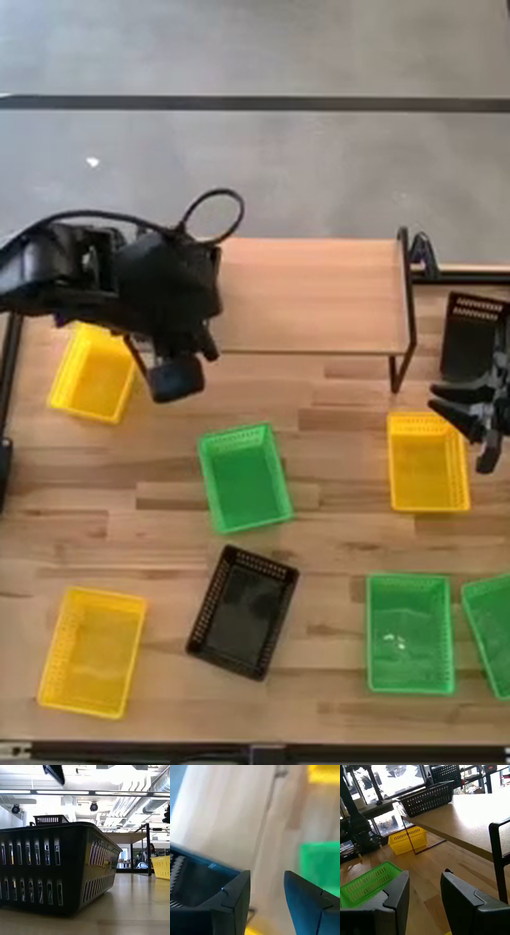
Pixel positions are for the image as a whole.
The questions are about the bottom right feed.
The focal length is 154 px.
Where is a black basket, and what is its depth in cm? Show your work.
Position in the image: (428, 798)
Edges: (403, 808), (452, 789)
Apparent span = √((452 − 403)² + (808 − 789)²) = 53 px
True span ≈ 14.7 cm
Distance = focal length × true span ÷ apparent span = 154 × 14.7 ÷ 53 = 42.7 cm
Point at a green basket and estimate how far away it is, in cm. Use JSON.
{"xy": [368, 884], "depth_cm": 42.0}
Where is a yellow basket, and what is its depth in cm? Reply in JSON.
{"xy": [407, 841], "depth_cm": 58.5}
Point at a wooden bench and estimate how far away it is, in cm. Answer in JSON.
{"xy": [479, 819], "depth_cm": 25.3}
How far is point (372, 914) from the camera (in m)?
0.034
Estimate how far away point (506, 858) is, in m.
0.148
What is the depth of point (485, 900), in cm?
6.4
